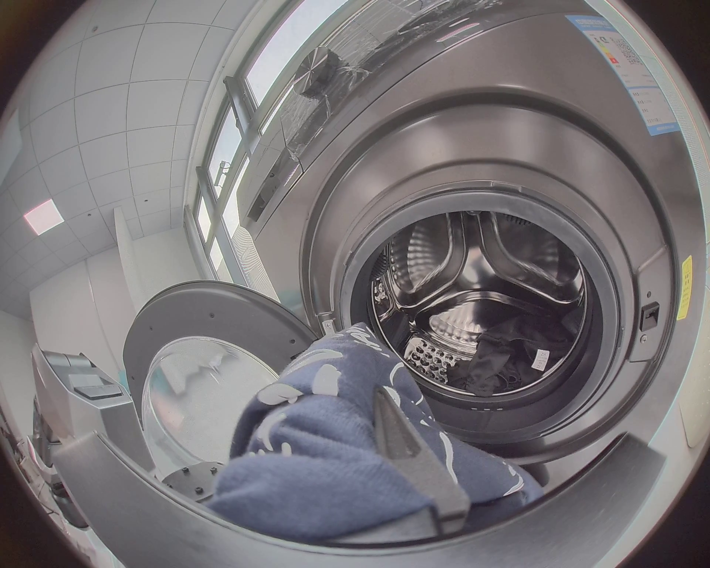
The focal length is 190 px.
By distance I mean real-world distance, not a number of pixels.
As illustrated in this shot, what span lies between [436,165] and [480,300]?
1.244 feet

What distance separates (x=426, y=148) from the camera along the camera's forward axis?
13.1 cm

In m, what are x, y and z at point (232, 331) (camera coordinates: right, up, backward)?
(-0.182, -0.071, -0.247)

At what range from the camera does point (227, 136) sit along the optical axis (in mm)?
1421

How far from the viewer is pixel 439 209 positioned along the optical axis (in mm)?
142

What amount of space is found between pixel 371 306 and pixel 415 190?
198 millimetres

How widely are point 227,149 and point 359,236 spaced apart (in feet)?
7.451

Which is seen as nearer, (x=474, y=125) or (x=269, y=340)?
(x=474, y=125)

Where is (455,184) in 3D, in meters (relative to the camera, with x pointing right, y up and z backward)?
(0.077, 0.077, -0.130)

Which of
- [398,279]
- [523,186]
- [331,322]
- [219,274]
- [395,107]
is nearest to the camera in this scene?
[523,186]

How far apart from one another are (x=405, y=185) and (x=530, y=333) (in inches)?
11.26

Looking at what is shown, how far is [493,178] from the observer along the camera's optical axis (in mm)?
112

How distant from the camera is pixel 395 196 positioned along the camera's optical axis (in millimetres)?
165

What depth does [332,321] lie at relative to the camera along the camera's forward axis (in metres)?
0.290

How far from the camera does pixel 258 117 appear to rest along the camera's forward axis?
112.1 cm

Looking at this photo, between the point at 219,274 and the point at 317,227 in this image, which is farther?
the point at 219,274

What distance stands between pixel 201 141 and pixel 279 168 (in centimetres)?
276.9

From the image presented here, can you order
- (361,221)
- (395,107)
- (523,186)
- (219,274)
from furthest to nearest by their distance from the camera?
(219,274), (361,221), (395,107), (523,186)

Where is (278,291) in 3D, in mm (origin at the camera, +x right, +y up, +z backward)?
(-150, -18, -355)

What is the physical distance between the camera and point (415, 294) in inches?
20.30

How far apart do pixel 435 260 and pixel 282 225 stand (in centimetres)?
34.6

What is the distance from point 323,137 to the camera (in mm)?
168

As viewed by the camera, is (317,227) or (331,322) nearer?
(317,227)
